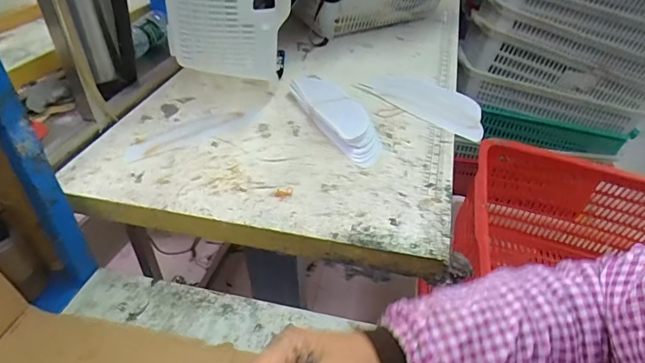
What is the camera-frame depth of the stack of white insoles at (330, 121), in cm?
73.0
